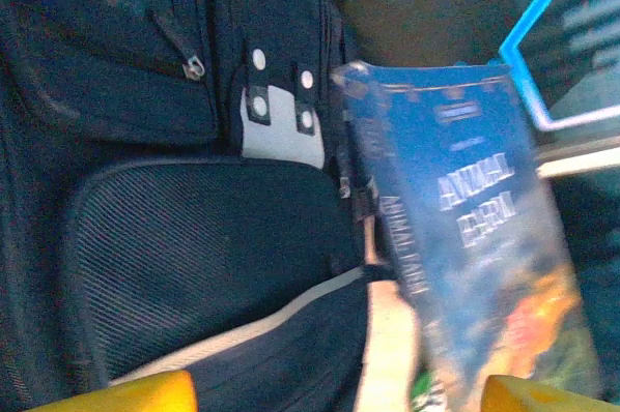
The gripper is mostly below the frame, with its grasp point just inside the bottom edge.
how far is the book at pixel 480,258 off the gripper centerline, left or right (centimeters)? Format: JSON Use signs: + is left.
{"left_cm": -6.2}

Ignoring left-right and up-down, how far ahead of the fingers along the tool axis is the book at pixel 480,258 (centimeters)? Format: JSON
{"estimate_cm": 8.9}

